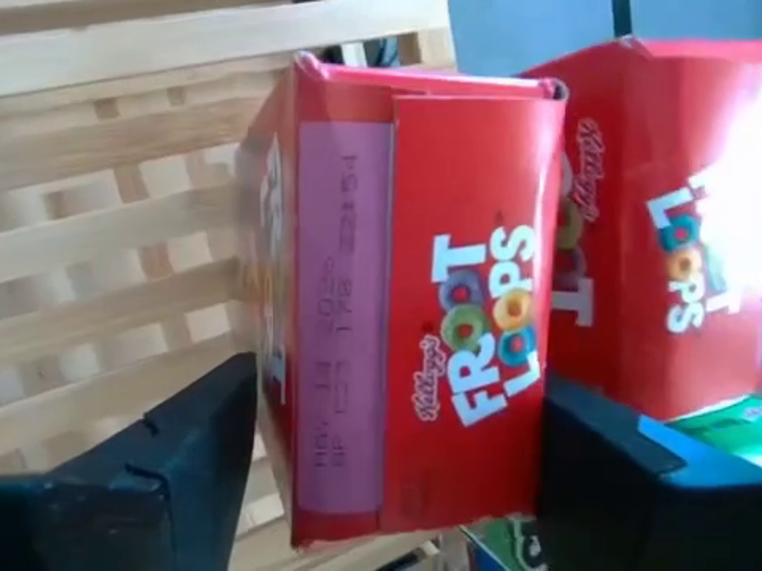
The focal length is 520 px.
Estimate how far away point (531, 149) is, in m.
0.07
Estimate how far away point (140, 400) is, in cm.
18.1
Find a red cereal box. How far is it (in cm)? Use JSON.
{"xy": [399, 160], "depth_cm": 7.2}
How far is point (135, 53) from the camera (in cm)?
16.6
